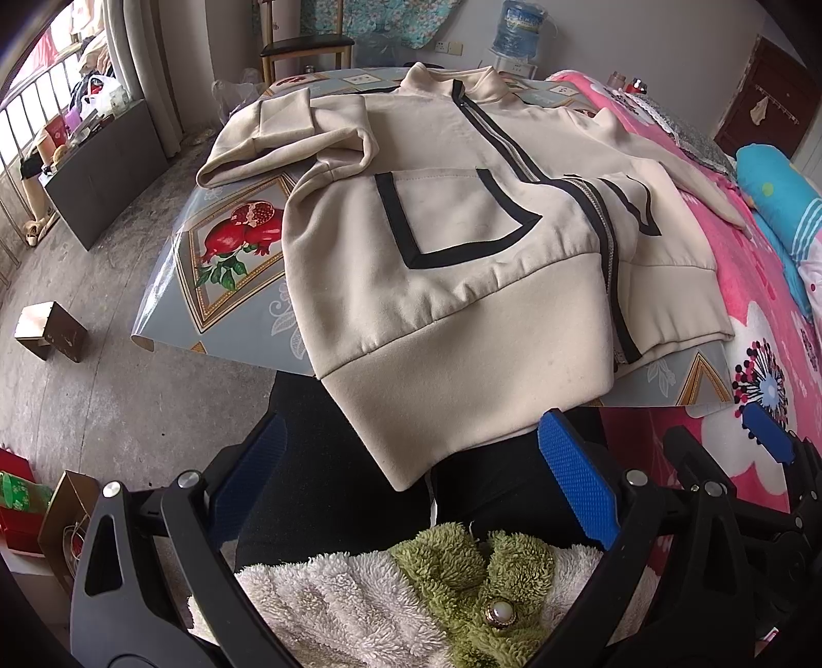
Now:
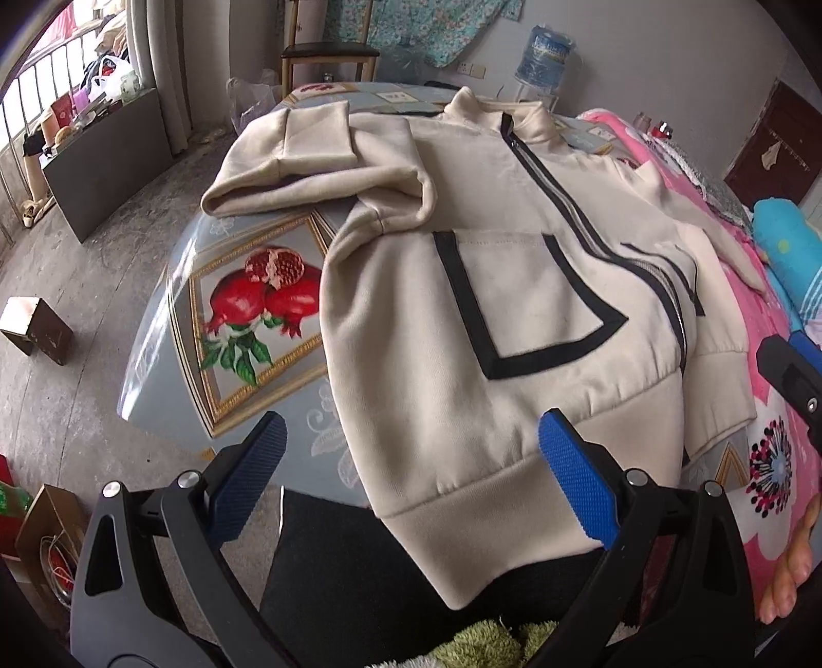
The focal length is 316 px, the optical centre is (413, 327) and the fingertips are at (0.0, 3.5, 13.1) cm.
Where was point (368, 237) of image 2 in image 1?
[322, 184]
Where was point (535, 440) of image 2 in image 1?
[444, 307]
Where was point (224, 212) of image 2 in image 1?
[214, 183]
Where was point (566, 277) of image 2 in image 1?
[494, 197]
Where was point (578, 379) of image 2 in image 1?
[489, 262]
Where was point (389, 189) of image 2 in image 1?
[341, 149]
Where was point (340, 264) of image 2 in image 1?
[299, 203]
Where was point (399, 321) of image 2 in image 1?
[341, 236]
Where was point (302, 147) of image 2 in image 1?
[274, 128]
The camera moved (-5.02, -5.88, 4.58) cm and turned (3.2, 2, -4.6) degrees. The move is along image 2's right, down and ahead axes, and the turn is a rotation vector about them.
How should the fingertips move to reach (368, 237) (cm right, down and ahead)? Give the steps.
Same point in image 1: (322, 184)
Lens distortion: too large to triangulate
Estimated depth ≈ 21.3 cm
Right of the camera ≈ -3.1 cm
Down from the camera ≈ -6.3 cm
Offset = (right, down, depth) − fingertips = (-3.1, -6.3, 21.3) − (0.0, 3.5, 13.1) = (-3.1, -9.8, 8.2) cm
Between the fingers? no
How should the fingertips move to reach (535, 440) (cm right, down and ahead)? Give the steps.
Same point in image 1: (444, 307)
Lens distortion: too large to triangulate
Estimated depth ≈ 14.7 cm
Right of the camera ≈ 6.3 cm
Down from the camera ≈ 5.8 cm
Offset = (right, down, depth) − fingertips = (6.3, 5.8, 14.7) − (0.0, 3.5, 13.1) = (6.3, 2.3, 1.6) cm
Between the fingers? no
